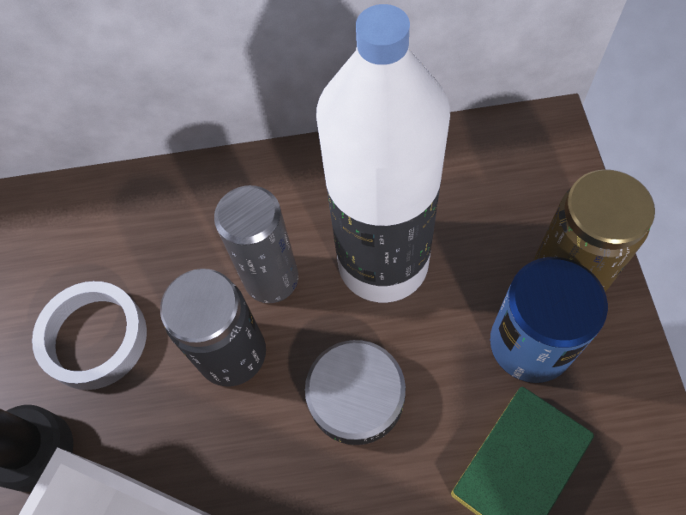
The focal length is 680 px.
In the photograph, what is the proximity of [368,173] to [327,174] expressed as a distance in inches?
2.07

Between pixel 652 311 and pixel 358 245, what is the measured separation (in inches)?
11.37

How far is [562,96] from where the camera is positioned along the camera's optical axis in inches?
28.76

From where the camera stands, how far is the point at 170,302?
515mm

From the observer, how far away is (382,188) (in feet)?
1.49

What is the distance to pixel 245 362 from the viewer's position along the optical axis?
1.884ft

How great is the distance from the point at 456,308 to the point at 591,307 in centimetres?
14.7

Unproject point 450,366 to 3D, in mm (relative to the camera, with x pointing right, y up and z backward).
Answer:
(97, -98, -612)

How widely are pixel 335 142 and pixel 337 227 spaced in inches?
4.88

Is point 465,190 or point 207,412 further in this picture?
point 465,190

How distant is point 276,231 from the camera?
53.8 cm

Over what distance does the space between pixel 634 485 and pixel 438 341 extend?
198mm

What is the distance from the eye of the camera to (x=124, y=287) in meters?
0.66

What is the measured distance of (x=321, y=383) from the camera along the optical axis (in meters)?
0.58

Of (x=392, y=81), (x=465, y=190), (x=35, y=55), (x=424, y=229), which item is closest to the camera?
(x=392, y=81)

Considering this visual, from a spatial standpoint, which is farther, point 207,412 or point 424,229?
point 207,412

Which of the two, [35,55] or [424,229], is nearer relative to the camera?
[424,229]

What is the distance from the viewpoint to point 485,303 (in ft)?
2.09

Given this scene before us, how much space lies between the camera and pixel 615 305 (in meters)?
0.63

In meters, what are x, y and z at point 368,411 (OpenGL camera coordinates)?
(0.021, -0.127, -0.564)

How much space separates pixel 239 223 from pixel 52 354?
0.782 feet

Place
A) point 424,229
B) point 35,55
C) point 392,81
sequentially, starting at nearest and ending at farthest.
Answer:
point 392,81
point 424,229
point 35,55

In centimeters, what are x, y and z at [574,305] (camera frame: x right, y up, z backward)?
(17.5, -3.6, -51.5)
